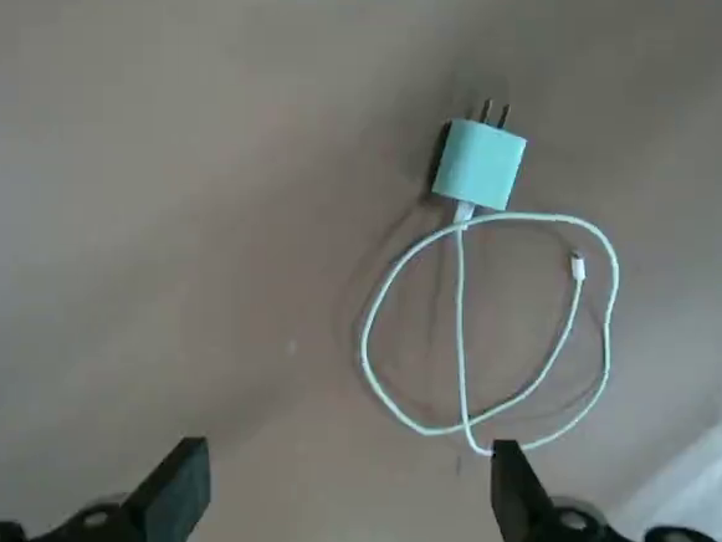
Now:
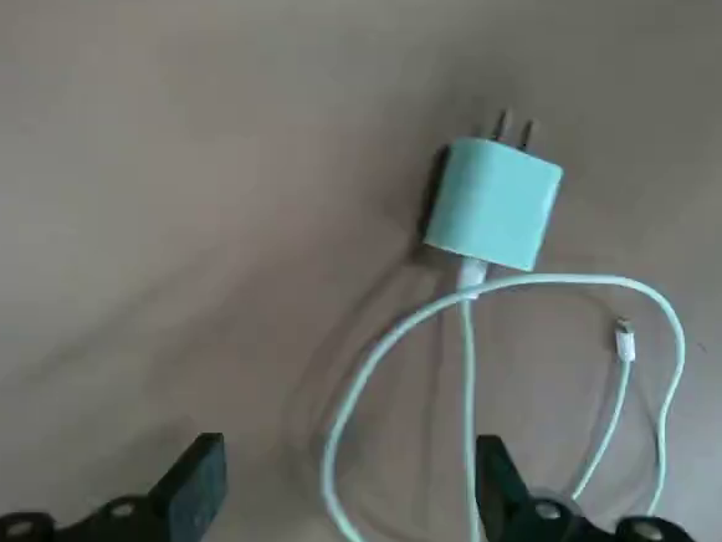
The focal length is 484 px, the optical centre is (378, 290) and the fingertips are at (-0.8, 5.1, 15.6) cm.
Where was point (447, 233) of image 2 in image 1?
[448, 184]
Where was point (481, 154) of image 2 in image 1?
[471, 130]
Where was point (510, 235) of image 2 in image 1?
[490, 186]
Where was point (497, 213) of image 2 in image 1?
[481, 170]
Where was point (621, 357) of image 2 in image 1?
[575, 277]
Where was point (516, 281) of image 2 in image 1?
[495, 217]
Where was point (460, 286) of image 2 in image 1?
[456, 220]
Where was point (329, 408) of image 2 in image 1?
[366, 304]
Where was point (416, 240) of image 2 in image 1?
[427, 189]
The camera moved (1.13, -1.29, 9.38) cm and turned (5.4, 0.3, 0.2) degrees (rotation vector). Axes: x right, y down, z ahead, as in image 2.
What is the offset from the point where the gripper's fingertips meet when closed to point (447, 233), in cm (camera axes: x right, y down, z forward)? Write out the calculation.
In image 1: (448, 184)
Lens distortion: small
Corrected for the turn = (448, 184) rotated by (-5.4, -0.3, -0.2) degrees = (444, 231)
Shift in x = 444 - 447 = -3 px, too small to triangulate
Depth by eye ≈ 18.0 cm
Right of the camera = (x - centre x) · depth / focal length = (447 - 378) · 18.0 / 484 = 2.6 cm
Down from the camera = (y - centre y) · depth / focal length = (233 - 290) · 18.0 / 484 = -2.1 cm
From the fingertips = (right, down, depth) - fingertips = (2.6, -2.1, 18.0) - (-0.8, 5.1, 15.6) = (3.4, -7.2, 2.4) cm
Is that point where the fingertips would close? no
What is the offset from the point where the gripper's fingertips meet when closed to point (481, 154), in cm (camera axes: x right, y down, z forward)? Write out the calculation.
In image 1: (471, 130)
Lens distortion: small
Corrected for the turn = (471, 130) rotated by (-5.4, -0.3, -0.2) degrees = (466, 179)
Shift in y = 179 - 154 = 25 px
Pixels from centre = 179 - 290 = -111 px
Depth = (focal length · move down - pixels from centre · move ahead) / shift = (484 · (-1.29) - (-111) · 9.38) / 25 = (-624.36 - (-1041.18)) / 25 = 416.82 / 25 = 16.7 cm
Right of the camera = (x - centre x) · depth / focal length = (481 - 378) · 16.7 / 484 = 3.6 cm
Down from the camera = (y - centre y) · depth / focal length = (154 - 290) · 16.7 / 484 = -4.7 cm
From the fingertips = (right, down, depth) - fingertips = (3.6, -4.7, 16.7) - (-0.8, 5.1, 15.6) = (4.4, -9.8, 1.1) cm
Is that point where the fingertips would close? no
